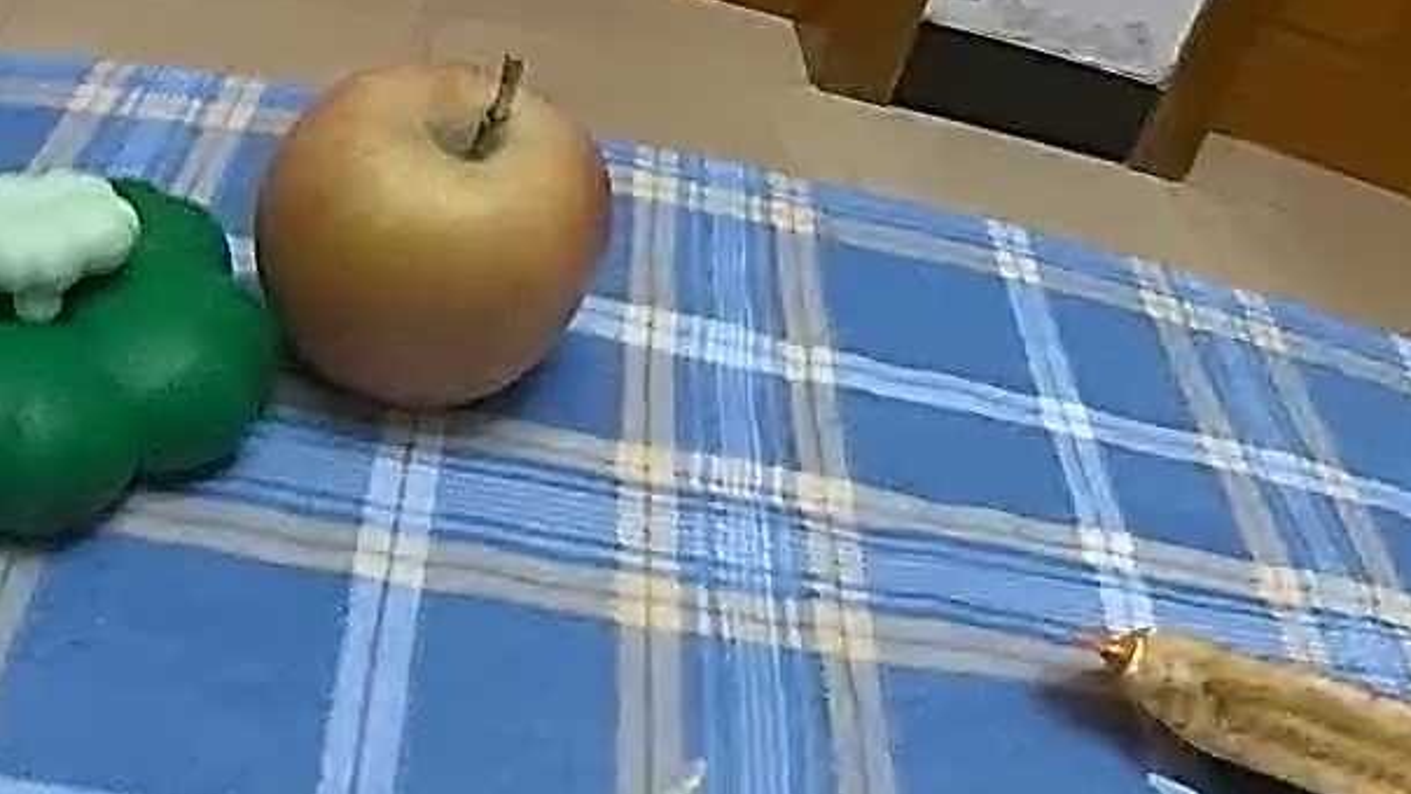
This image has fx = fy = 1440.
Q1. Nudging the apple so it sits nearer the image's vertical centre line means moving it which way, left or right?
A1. right

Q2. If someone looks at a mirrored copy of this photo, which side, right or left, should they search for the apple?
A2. right

